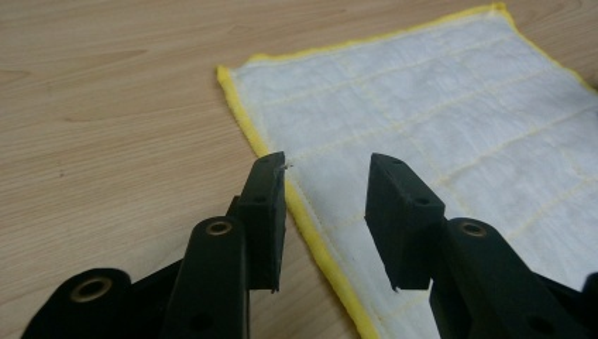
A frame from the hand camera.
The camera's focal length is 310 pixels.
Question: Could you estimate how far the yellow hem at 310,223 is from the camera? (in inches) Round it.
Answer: I'd say 6 in.

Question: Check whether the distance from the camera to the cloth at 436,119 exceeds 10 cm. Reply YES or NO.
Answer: YES

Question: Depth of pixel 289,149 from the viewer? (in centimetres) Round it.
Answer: 19 cm or so.

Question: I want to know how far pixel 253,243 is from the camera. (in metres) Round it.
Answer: The camera is 0.08 m from pixel 253,243.

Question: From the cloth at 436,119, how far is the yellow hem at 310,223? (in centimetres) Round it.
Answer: 12 cm

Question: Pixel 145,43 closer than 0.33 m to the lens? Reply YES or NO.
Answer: YES

